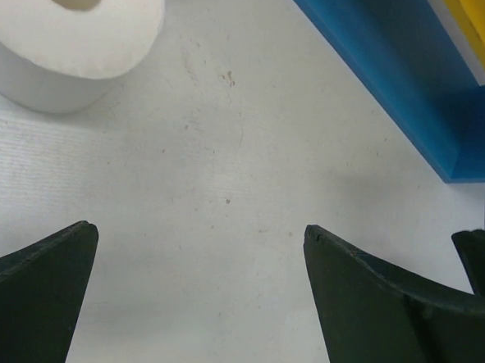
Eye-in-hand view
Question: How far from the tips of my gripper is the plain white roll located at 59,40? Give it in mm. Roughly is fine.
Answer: 132

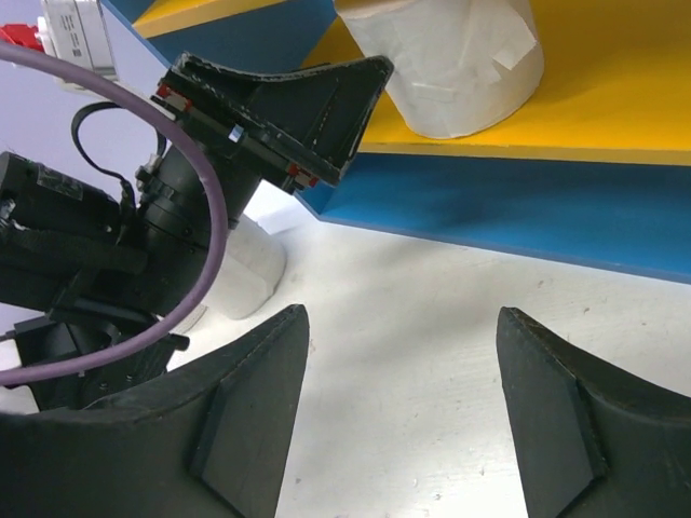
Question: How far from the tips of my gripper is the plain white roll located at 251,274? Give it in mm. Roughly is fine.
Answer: 409

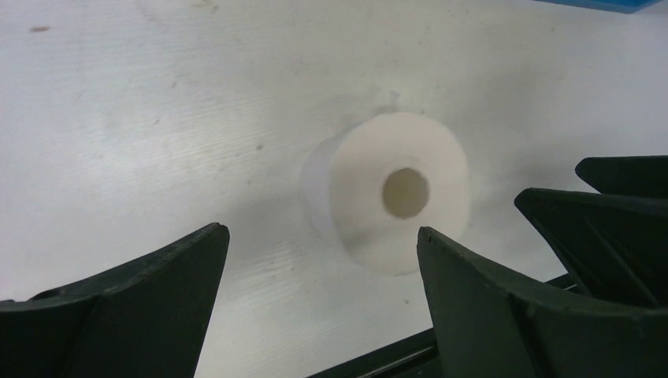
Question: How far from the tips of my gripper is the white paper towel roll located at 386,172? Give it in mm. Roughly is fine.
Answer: 93

